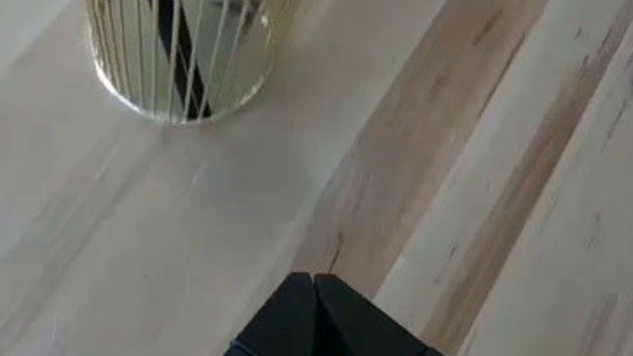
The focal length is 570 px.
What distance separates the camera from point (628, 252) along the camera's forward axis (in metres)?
0.283

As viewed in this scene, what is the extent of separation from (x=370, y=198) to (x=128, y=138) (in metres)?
0.108

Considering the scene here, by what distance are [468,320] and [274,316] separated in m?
0.190

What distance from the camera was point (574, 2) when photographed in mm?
310

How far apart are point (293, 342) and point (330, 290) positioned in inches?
0.92

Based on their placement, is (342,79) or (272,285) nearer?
(272,285)

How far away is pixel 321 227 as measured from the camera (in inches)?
9.63

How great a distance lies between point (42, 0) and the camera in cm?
23.5

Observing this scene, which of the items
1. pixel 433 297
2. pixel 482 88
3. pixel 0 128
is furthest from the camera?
pixel 482 88

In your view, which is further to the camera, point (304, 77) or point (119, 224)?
point (304, 77)

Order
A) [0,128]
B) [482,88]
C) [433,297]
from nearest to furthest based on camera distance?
[0,128], [433,297], [482,88]

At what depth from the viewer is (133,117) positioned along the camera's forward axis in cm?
23.3

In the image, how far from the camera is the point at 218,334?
0.223 m

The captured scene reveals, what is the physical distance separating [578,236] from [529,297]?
0.134 ft

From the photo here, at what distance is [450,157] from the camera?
0.884ft

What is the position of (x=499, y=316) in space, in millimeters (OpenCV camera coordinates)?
(81, 62, 257)

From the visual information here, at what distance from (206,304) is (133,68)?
0.096 meters

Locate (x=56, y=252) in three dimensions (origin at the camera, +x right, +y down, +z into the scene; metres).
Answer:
(-0.102, 0.029, 0.213)

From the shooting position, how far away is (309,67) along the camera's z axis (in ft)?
0.855

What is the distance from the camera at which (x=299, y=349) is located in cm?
7.2

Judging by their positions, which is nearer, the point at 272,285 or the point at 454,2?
the point at 272,285

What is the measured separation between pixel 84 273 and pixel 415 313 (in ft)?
0.459

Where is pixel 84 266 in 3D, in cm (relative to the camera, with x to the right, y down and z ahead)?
(-9.2, 3.5, 21.5)
